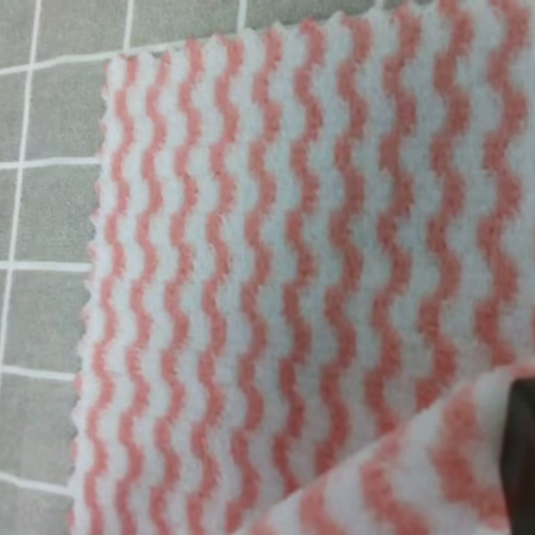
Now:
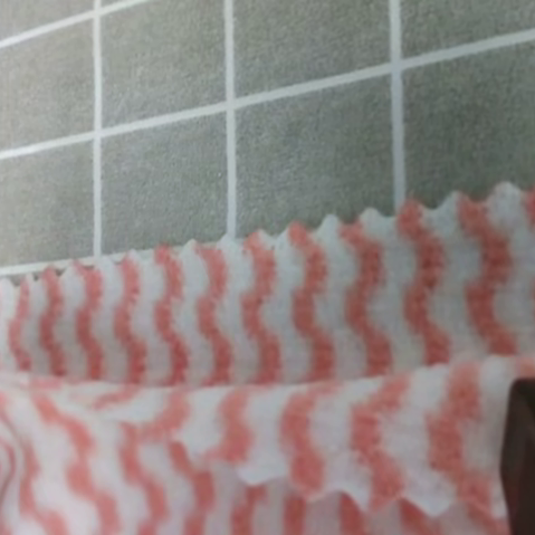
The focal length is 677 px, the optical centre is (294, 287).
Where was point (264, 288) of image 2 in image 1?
[405, 49]
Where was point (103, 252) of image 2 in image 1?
[246, 27]
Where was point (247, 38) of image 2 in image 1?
out of view
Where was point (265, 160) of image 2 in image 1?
out of view
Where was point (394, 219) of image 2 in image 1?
out of view
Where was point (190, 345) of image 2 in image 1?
[326, 104]
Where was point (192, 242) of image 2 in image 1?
[337, 12]
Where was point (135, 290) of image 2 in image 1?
[276, 58]
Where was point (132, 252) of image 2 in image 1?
[276, 23]
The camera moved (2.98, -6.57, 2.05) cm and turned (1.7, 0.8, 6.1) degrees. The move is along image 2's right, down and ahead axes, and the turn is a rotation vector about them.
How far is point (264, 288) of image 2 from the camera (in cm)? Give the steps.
In image 1: (405, 49)
Lens distortion: small
Corrected for the turn = (405, 49) rotated by (-1.7, -0.8, -6.1) degrees = (370, 62)
Disparity in y = 62 - 288 = -226 px
Pixels from centre = 62 - 287 = -225 px
Depth = (focal length * move down - pixels from centre * move ahead) / disparity = (677 * (-6.57) - (-225) * 2.05) / (-226) = (-4447.89 - (-461.25)) / (-226) = -3986.64 / (-226) = 17.6 cm
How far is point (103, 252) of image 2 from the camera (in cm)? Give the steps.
In image 1: (246, 27)
Lens distortion: small
Corrected for the turn = (246, 27) rotated by (-1.7, -0.8, -6.1) degrees = (211, 56)
Disparity in y = 56 - 252 = -196 px
Pixels from centre = 56 - 287 = -231 px
Depth = (focal length * move down - pixels from centre * move ahead) / disparity = (677 * (-6.57) - (-231) * 2.05) / (-196) = (-4447.89 - (-473.55)) / (-196) = -3974.34 / (-196) = 20.3 cm
